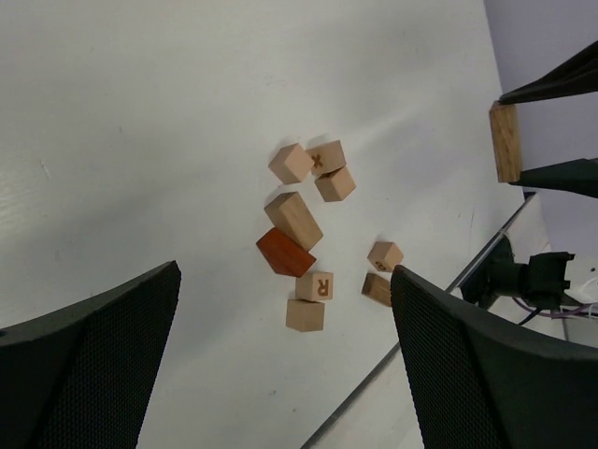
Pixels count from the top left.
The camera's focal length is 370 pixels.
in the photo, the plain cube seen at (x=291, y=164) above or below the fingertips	above
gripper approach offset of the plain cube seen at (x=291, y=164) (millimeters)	206
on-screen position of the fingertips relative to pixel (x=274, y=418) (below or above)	above
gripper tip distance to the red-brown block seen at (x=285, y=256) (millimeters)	226
